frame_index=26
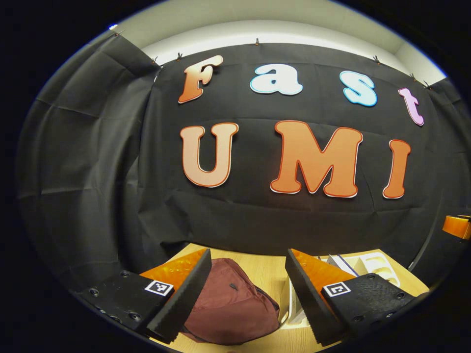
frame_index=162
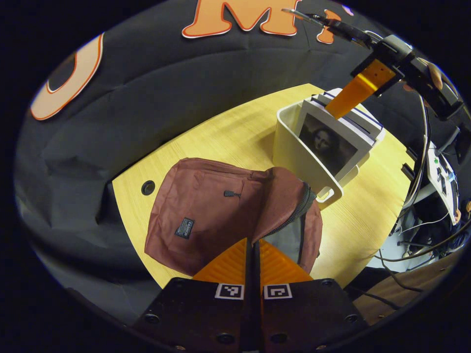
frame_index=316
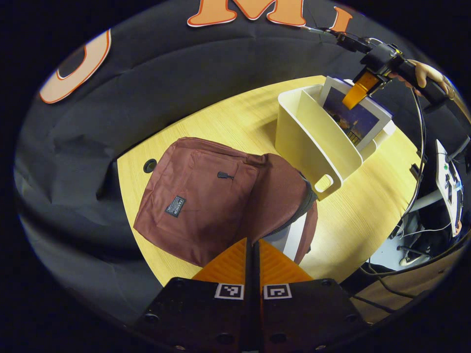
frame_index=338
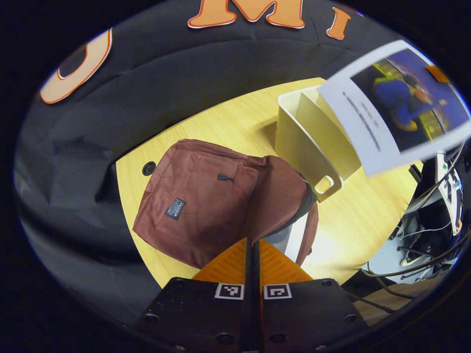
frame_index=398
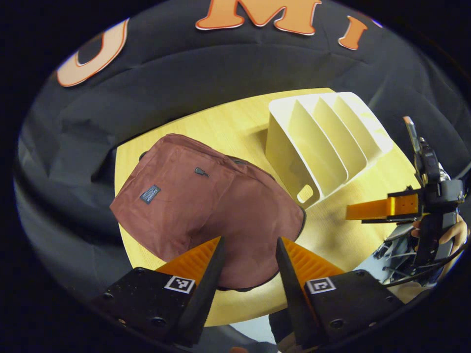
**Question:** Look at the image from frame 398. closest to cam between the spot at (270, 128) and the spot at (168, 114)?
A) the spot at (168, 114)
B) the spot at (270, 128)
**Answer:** B)

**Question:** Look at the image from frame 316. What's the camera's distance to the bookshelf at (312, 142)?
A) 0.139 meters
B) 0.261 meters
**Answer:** B)

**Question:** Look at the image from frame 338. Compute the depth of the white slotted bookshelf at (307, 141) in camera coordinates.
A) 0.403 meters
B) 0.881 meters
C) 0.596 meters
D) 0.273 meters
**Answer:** D)

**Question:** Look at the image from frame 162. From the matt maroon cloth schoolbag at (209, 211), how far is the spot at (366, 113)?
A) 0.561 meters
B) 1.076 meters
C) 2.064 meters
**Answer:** A)

